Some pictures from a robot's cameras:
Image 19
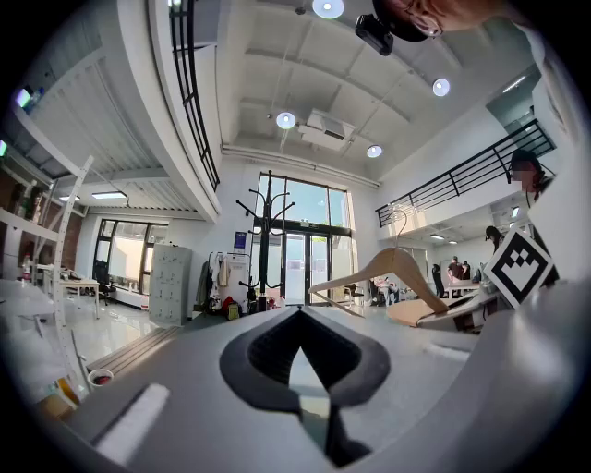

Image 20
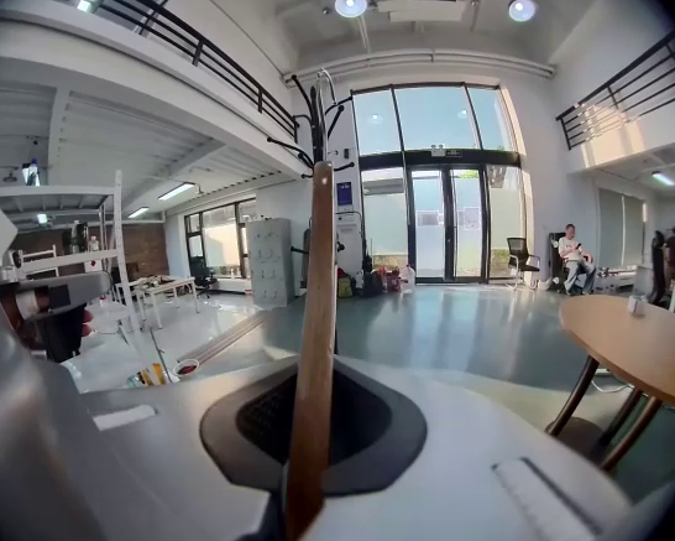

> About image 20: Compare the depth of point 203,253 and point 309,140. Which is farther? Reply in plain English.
Point 203,253 is farther.
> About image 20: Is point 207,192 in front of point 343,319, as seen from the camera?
No
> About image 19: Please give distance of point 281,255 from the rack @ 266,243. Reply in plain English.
I get 3.20 m.
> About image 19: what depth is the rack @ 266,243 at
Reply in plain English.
0.79 m from the camera.
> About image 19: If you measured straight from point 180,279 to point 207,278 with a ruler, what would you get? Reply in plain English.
roughly 0.60 m
